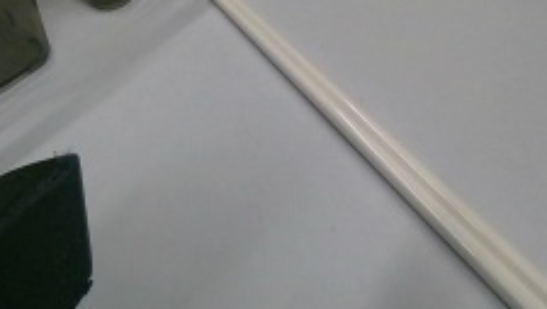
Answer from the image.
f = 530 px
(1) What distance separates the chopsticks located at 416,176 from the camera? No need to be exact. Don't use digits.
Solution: one hundred eighty-seven millimetres
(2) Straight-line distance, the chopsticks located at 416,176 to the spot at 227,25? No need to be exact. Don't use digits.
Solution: one hundred eight millimetres
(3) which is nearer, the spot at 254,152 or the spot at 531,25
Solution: the spot at 254,152
